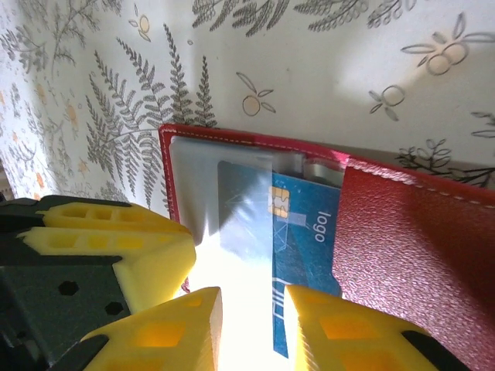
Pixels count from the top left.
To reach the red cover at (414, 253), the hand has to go right.
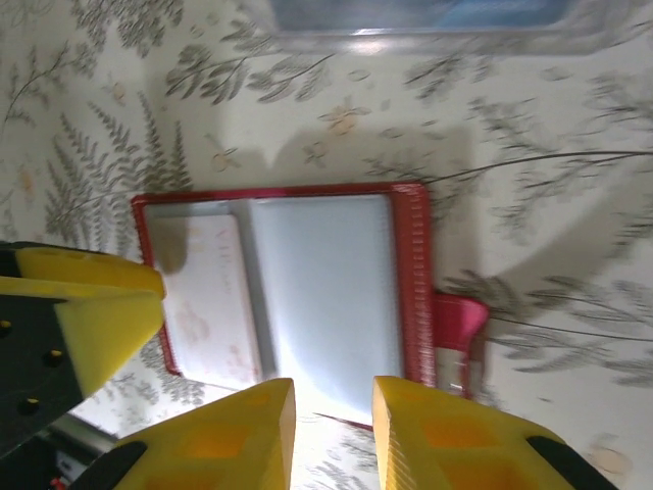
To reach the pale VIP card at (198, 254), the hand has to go left.
